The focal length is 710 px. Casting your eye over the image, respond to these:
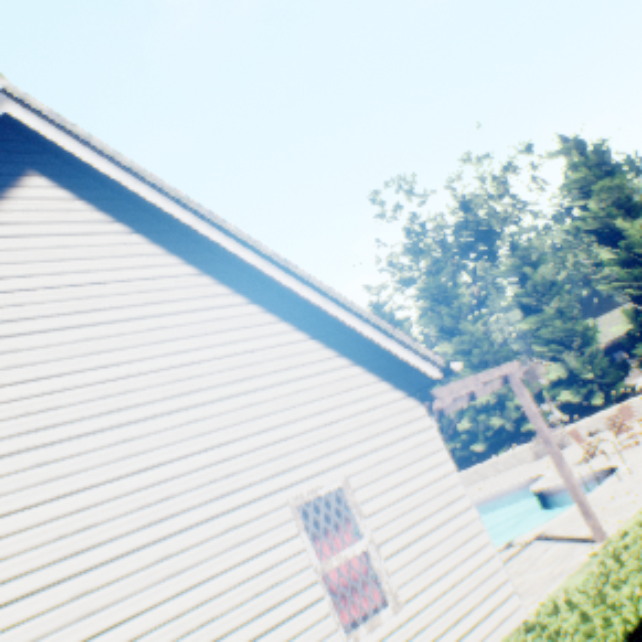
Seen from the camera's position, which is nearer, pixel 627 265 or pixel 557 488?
pixel 557 488

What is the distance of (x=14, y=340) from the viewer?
6.75 meters

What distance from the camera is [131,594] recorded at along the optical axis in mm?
6470

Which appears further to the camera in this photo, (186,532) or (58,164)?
(58,164)

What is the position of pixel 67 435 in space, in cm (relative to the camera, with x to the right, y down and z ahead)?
(-240, 104, 670)

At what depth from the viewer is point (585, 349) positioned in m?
36.7

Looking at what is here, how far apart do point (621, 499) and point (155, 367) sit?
11.3 metres

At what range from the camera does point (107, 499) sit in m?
6.69

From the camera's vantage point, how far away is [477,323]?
40.7 meters

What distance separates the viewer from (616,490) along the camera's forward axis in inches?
646

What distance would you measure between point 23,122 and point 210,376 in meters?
3.51

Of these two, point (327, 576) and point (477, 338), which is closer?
point (327, 576)

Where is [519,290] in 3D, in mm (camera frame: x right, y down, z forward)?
(10595, -1901, 38458)

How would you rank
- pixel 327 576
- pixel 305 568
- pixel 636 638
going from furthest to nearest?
pixel 327 576, pixel 305 568, pixel 636 638

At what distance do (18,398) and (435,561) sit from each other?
17.9 ft

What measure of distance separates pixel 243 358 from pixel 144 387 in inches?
57.6

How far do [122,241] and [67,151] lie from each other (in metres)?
1.20

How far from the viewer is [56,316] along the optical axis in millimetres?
7160

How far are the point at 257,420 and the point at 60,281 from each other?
8.88ft

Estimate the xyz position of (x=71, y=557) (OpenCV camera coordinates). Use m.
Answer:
(-2.16, 1.99, 6.26)

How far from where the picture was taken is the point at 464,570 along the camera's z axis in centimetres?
946

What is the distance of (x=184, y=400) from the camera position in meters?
7.75

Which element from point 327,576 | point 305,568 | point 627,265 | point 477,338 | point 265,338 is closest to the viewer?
point 305,568
